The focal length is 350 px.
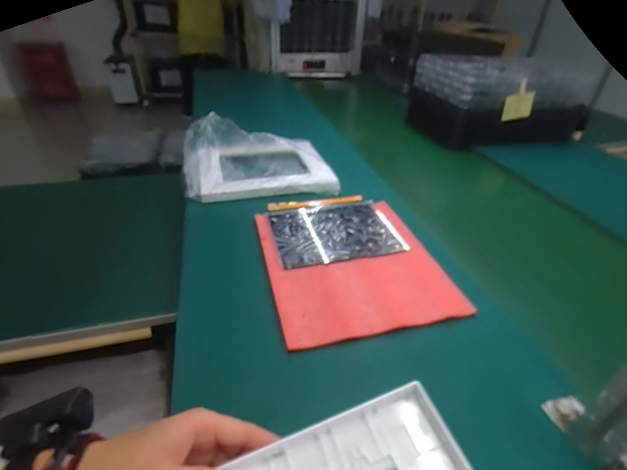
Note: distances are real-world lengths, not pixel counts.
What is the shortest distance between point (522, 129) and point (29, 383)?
1647mm

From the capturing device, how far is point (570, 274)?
1.288 meters

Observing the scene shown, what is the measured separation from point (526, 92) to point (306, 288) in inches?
44.36

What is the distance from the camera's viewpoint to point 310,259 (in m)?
0.620

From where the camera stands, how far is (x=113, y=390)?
32.64 inches

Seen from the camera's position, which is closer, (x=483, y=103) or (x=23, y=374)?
(x=23, y=374)

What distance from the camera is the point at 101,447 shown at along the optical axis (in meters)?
0.280

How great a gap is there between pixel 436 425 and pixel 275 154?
944 millimetres

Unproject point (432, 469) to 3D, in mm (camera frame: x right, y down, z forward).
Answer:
(90, 176, 266)

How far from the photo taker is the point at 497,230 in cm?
138.2

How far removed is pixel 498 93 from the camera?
3.901 feet

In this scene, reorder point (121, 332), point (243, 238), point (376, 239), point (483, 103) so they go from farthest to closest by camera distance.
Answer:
point (483, 103)
point (243, 238)
point (376, 239)
point (121, 332)

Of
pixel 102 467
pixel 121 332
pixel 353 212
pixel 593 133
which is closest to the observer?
pixel 102 467

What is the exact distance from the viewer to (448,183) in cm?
140.7

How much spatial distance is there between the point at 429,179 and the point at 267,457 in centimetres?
129.7

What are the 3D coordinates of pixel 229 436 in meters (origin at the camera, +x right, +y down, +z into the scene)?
(-0.069, 0.167, 0.293)

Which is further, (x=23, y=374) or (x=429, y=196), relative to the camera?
(x=429, y=196)

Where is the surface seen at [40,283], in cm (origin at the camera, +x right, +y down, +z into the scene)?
(-86.3, 15.3, 111.5)

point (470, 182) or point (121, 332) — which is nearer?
point (121, 332)

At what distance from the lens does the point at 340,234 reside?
2.294ft

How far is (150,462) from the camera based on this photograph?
10.11 inches

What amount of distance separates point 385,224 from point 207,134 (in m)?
0.960

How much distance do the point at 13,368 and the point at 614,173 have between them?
5.903ft
